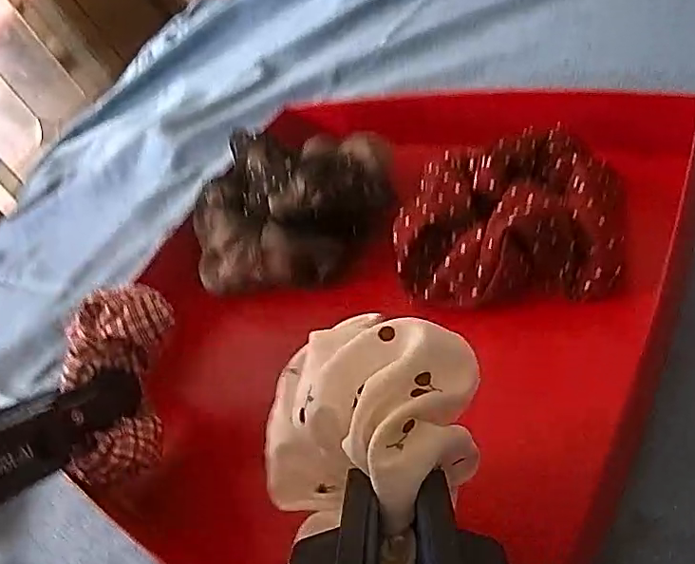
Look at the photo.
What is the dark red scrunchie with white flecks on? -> It is on the red tray.
Give me the depth of the plaid scrunchie at pixel [117, 334]. (in metres) Leave out the unit. -> 0.215
Is the white cherry-print scrunchie at pixel [373, 391] less than 0.3m away from where the picture was taken? True or false? -> true
What's the 3D distance the plaid scrunchie at pixel [117, 334] to the white cherry-print scrunchie at pixel [373, 391], in metres? Leave out the unit. -> 0.137
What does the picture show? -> A gripper holds a cream printed scrunchie over a red tray, with other scrunchies around it and blue cloth beneath.
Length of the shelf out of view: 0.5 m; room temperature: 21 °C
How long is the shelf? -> The shelf is 0.5 m long.
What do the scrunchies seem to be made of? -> Soft fabric
